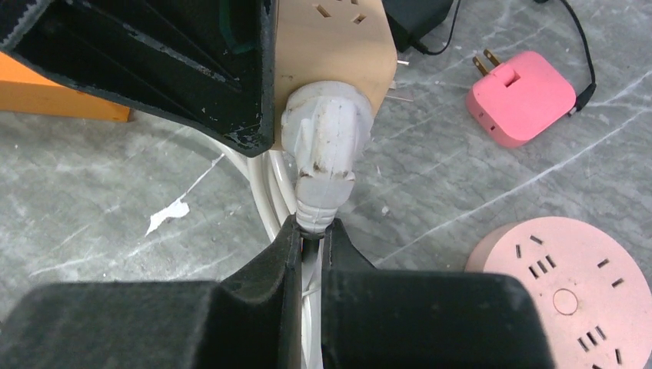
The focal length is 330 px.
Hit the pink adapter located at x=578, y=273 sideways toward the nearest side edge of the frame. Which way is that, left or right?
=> Right.
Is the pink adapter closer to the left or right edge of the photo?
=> Right.
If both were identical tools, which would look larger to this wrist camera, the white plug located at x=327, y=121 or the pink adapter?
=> The white plug.
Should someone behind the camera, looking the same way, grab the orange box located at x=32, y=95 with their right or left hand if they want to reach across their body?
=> Right.
